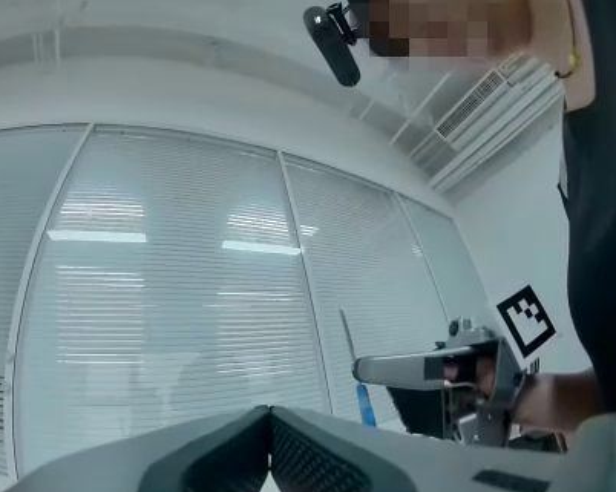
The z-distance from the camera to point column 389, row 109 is 7 ft.
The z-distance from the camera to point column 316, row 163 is 5 ft.
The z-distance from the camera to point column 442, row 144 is 8 ft.
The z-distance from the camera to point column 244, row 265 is 3 ft.
